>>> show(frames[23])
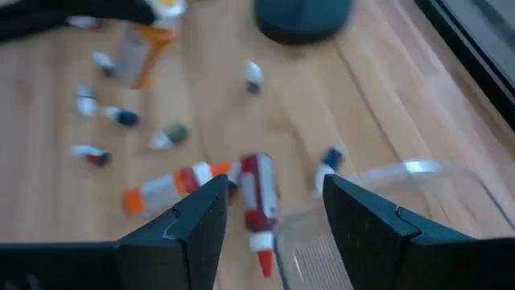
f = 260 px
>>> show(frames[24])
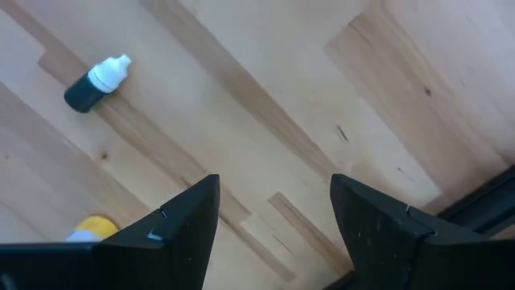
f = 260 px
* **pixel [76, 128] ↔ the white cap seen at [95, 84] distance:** 4.8 cm
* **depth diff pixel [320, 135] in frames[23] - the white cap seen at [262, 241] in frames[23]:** 5.8 cm
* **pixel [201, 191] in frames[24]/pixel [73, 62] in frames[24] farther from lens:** Pixel [73, 62] in frames[24]
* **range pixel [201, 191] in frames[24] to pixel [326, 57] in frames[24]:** 12.1 cm
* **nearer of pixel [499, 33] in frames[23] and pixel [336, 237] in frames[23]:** Pixel [336, 237] in frames[23]
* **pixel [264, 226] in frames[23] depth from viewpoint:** 24.9 cm
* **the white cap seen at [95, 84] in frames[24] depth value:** 16.2 cm
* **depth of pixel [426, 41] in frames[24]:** 15.8 cm
